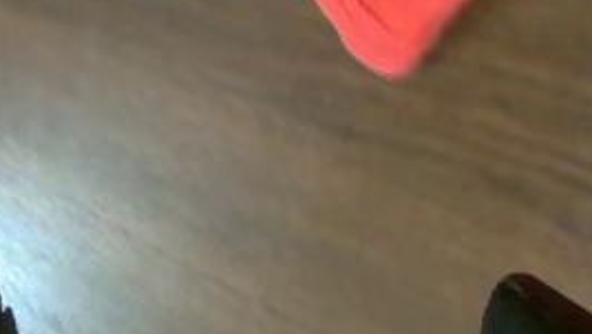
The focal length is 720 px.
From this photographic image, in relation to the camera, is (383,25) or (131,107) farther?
(131,107)

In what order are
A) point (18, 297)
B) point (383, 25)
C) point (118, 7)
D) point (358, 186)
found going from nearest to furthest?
point (383, 25)
point (358, 186)
point (118, 7)
point (18, 297)

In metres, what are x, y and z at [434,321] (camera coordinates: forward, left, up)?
(0.224, -0.041, -0.046)

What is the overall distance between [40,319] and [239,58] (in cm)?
12.6

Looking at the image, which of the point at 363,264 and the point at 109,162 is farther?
the point at 109,162

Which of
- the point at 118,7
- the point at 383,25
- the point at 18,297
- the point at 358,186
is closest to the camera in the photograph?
the point at 383,25

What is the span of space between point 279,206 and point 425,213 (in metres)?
0.046

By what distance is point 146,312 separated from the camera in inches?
10.03

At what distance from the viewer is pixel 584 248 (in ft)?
0.686

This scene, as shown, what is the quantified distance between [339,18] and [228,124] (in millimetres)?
53

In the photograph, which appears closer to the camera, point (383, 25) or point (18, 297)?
point (383, 25)

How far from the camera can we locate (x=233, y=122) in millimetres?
239

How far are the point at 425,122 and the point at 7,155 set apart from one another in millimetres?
158

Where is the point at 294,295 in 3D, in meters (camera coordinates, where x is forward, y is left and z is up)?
(0.237, 0.001, -0.041)

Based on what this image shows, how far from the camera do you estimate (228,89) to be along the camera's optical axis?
23.8 centimetres

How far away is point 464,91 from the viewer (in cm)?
21.5

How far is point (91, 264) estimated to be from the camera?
0.855 feet

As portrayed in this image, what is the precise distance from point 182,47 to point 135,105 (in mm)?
27

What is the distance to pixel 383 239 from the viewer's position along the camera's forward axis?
0.743ft

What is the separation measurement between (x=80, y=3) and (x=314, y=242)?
120mm

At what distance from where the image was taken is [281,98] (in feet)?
0.764

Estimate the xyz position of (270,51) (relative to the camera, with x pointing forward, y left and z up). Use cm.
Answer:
(23.3, 0.9, 3.8)

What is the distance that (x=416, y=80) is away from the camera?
0.718 feet
